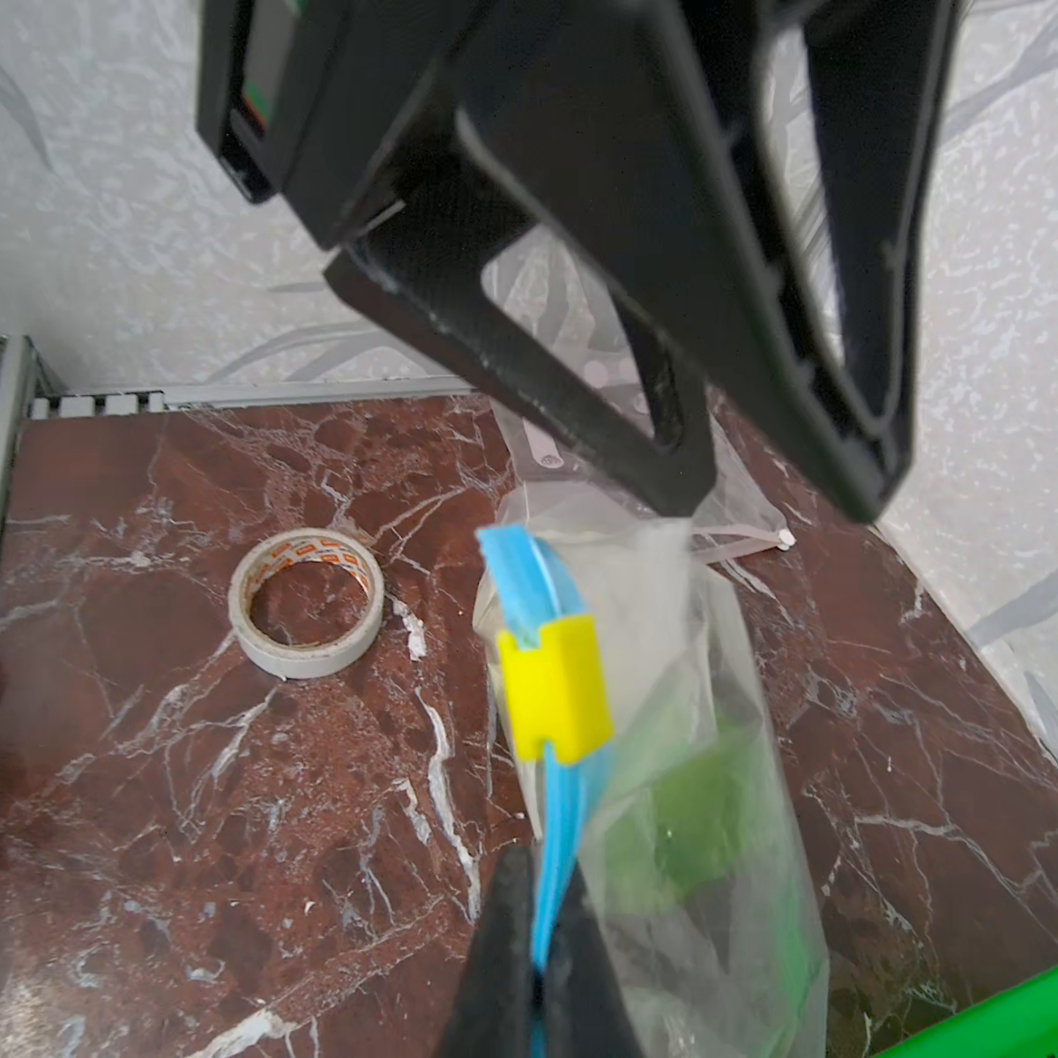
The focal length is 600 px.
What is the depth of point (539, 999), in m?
0.068
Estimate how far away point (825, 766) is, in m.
0.422
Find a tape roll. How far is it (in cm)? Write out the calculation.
Location: (306, 545)
Endpoints: (306, 528), (306, 678)
Size in the image = 678 − 528 = 150 px
Real size ≈ 9.6 cm
Distance = focal length × real size ÷ size in the image = 600 × 9.6 ÷ 150 = 38.4 cm
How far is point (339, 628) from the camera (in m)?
0.396
